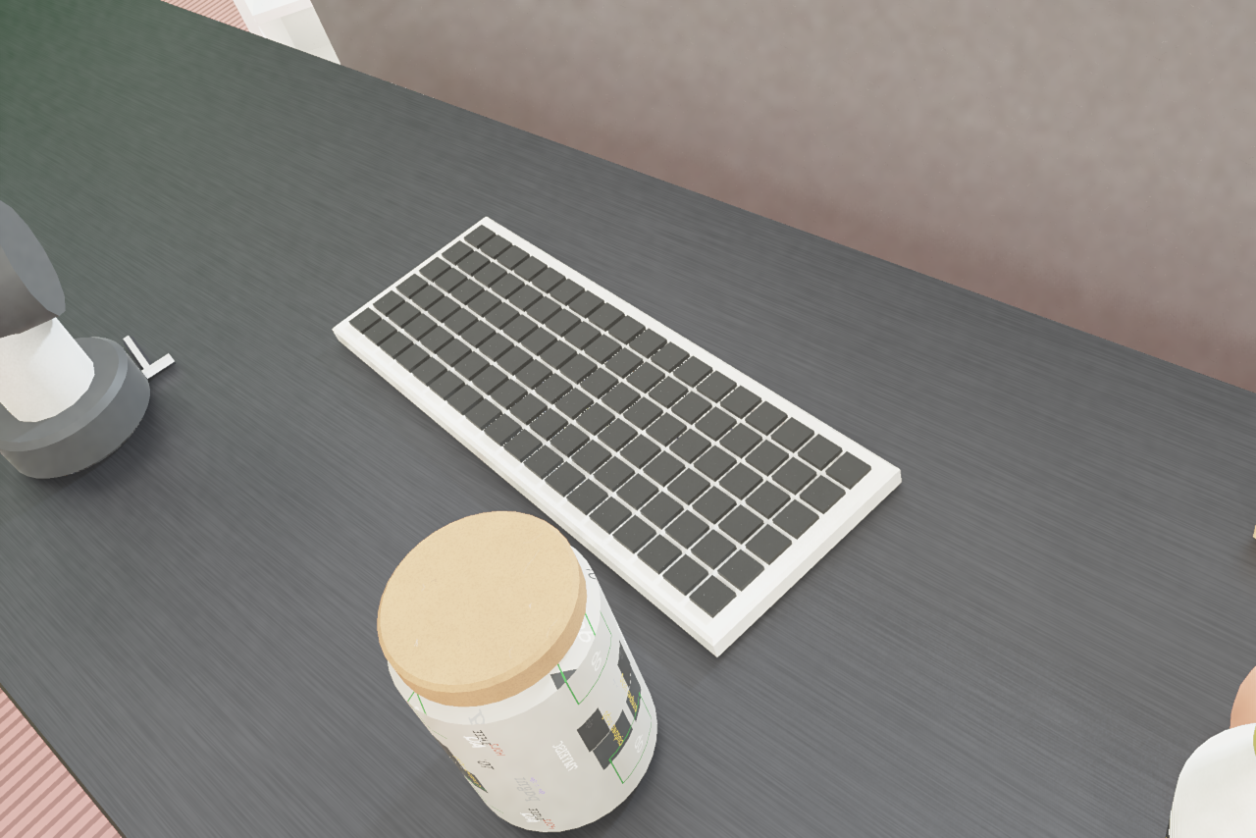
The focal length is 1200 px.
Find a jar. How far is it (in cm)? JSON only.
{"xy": [519, 669], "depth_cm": 43.2}
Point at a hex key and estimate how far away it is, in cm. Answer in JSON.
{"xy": [145, 361], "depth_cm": 80.5}
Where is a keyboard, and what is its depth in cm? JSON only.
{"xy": [620, 429], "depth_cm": 64.5}
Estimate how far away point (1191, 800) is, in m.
0.335
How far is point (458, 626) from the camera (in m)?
0.450
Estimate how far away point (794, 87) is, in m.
1.078
